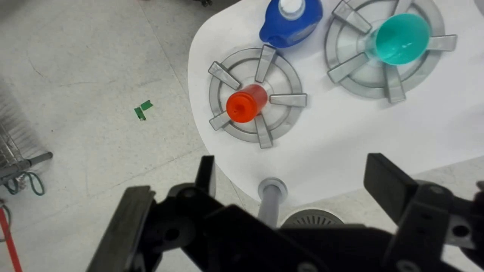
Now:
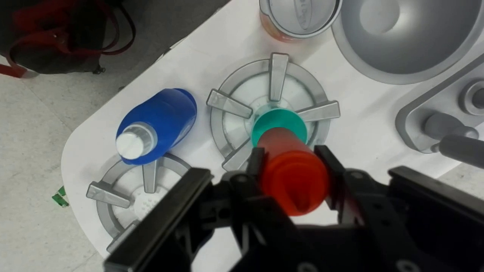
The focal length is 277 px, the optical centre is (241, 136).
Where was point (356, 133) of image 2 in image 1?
[460, 76]
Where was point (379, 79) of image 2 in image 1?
out of view
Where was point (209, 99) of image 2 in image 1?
[336, 8]
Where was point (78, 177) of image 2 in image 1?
[202, 58]
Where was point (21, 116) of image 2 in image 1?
[129, 32]
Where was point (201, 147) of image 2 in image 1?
[310, 56]
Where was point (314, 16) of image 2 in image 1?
out of view
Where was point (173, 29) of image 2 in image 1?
out of view
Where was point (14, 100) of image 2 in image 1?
[128, 17]
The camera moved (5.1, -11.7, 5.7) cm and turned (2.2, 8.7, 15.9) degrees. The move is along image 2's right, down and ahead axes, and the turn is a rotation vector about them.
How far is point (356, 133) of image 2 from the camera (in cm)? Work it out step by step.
In image 1: (460, 76)
Lens distortion: small
Without the rotation = (460, 76) rotated by (-2.2, -8.7, -15.9) degrees = (377, 46)
Disparity in y = 46 - 133 = -87 px
Pixels from centre = 46 - 136 = -90 px
Depth = (focal length * move down - pixels from centre * move ahead) / disparity = (277 * (-11.7) - (-90) * 5.7) / (-87) = (-3240.9 - (-513)) / (-87) = -2727.9 / (-87) = 31.4 cm
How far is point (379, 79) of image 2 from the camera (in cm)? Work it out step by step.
In image 1: out of view, so can't triangulate
Depth ≈ 29.7 cm
